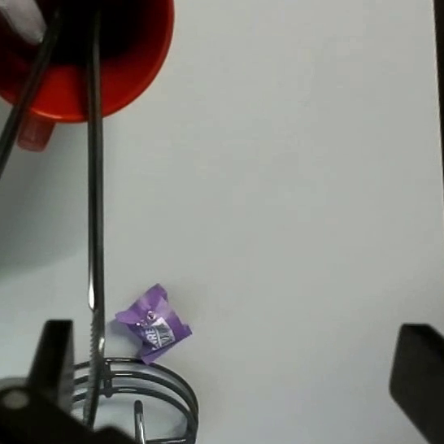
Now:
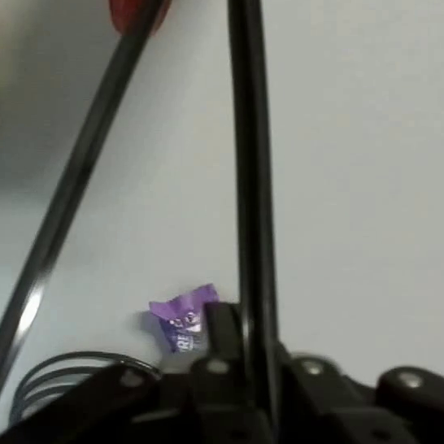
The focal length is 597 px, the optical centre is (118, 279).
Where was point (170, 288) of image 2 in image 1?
[128, 297]
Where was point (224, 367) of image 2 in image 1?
on the gripper
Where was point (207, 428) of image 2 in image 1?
on the gripper
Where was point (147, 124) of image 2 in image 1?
[70, 179]
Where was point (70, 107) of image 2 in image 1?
[4, 186]
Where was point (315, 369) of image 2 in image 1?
on the gripper
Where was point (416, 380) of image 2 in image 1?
on the gripper
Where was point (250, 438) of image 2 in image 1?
on the gripper
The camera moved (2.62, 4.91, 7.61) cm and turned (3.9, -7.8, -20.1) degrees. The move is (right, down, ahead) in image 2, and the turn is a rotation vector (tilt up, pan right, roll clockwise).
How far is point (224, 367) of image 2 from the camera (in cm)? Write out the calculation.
Match in image 1: it moves with the camera, so can't triangulate
Depth by eye ≈ 12.7 cm
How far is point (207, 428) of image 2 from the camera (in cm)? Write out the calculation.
Match in image 1: it moves with the camera, so can't triangulate
Depth by eye ≈ 9.9 cm
